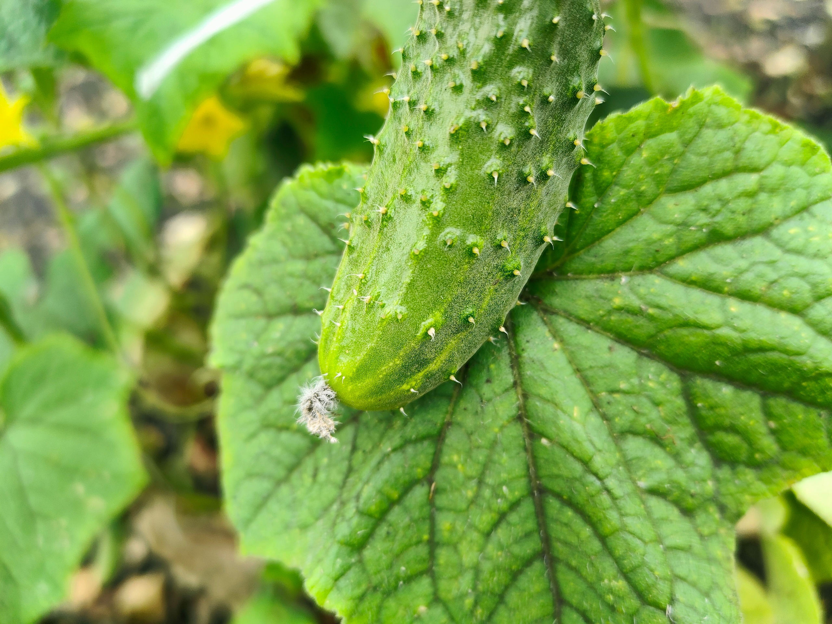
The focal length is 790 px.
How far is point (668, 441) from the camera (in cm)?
14.7
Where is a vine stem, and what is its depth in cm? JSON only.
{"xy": [80, 256], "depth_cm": 23.2}
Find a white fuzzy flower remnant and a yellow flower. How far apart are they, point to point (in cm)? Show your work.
White fuzzy flower remnant: at (318, 409), depth: about 14.5 cm
Yellow flower: at (265, 82), depth: about 23.6 cm
Offset across the image: about 9.0 cm
Depth offset = 23.6 - 14.5 = 9.1 cm
Total distance = sqrt(offset across the image^2 + depth offset^2) = sqrt(9.0^2 + 9.1^2) = 12.8 cm
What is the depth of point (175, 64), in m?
0.18
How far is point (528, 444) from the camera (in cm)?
15.3
